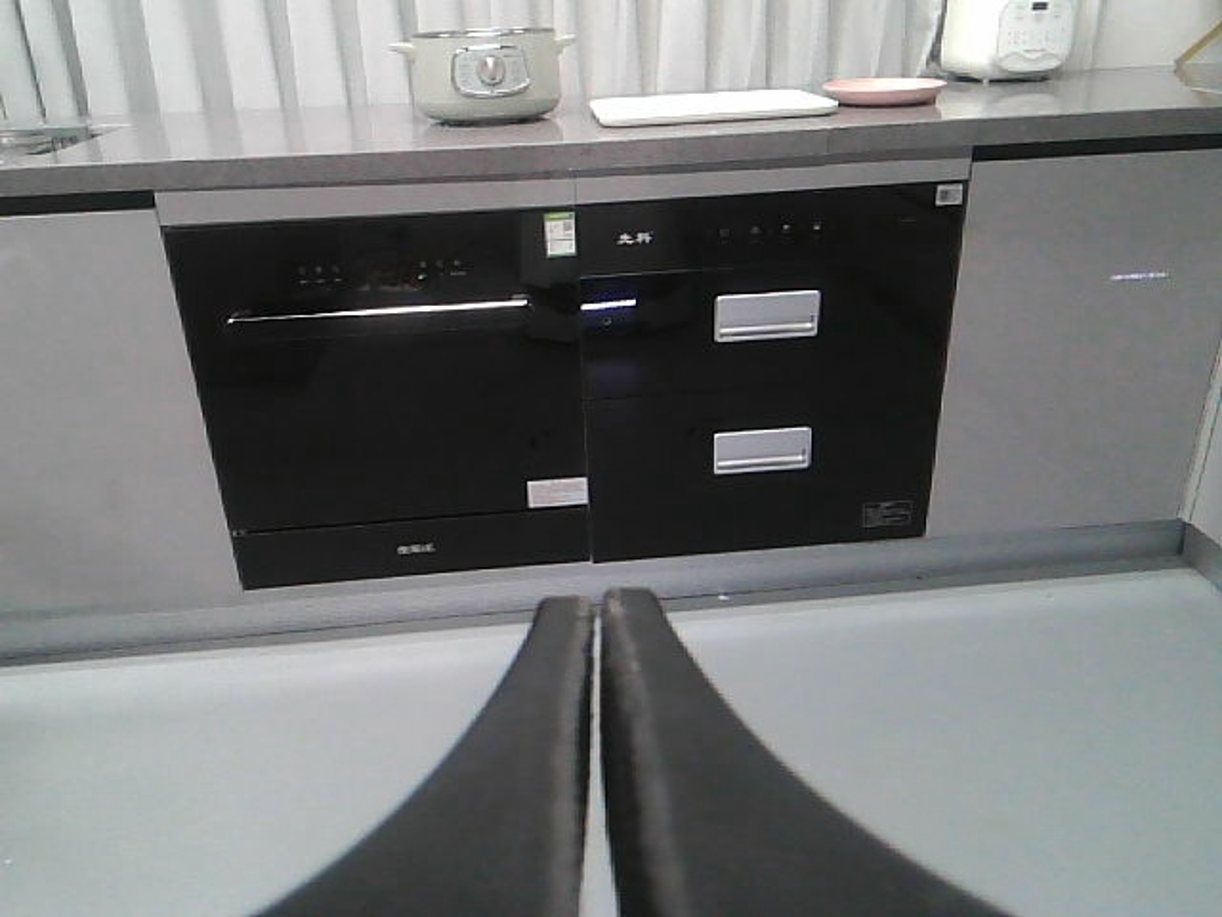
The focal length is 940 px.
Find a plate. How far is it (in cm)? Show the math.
Position in the image: (875, 90)
Endpoints: (825, 92), (938, 92)
Apparent size = 938 - 825 = 113 px
True size ≈ 17.4 cm
Depth = focal length · true size / apparent size = 940 · 17.4 / 113 = 144.7 cm
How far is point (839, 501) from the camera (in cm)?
163.0
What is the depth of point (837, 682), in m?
1.486
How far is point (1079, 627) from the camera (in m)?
1.589
